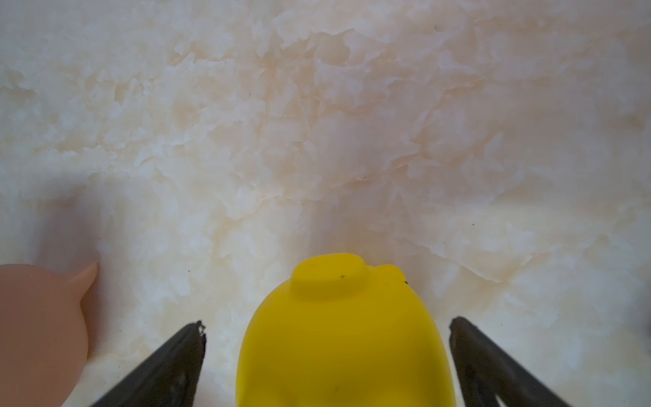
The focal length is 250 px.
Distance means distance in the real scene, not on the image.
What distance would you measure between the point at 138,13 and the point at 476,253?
0.354m

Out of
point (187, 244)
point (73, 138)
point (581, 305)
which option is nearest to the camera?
point (581, 305)

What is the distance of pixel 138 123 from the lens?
22.9 centimetres

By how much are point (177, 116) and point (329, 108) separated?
0.136 metres

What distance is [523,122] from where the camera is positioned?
6.85 inches

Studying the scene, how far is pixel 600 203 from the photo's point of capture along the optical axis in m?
0.164

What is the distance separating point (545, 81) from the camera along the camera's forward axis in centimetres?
17.3

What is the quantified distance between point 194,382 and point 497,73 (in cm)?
24.1

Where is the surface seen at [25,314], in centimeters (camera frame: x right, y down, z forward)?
(-19.3, 6.6, 16.7)

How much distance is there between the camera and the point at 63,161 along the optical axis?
24.0 cm

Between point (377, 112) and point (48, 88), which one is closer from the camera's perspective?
point (377, 112)

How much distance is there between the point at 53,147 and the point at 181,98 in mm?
141

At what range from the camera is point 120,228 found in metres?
0.225

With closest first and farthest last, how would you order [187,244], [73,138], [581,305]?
[581,305] < [187,244] < [73,138]

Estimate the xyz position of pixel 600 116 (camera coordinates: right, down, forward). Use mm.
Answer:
(183, -54, 166)

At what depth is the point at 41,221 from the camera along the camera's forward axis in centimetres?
24.0

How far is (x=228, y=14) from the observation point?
220 mm

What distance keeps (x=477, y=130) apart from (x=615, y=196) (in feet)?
0.300

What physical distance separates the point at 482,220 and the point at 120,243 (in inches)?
11.53

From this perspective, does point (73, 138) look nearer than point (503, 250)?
No

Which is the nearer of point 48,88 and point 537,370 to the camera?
point 537,370

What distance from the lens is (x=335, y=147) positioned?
19.7 cm

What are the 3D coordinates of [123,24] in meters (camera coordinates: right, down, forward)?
(-0.195, -0.162, 0.238)
